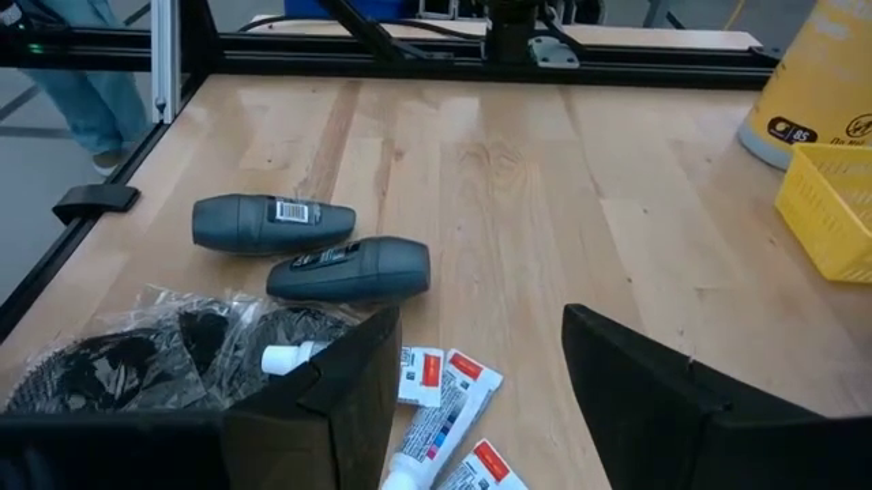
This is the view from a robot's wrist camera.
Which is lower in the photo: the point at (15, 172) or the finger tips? The finger tips are lower in the photo.
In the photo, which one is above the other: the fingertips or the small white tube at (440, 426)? In the photo, the fingertips are above the small white tube at (440, 426).
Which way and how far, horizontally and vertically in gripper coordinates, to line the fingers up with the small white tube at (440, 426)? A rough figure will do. Left: 1 centimeter, down: 12 centimeters.
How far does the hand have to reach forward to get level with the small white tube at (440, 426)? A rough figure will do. Approx. 9 centimeters.
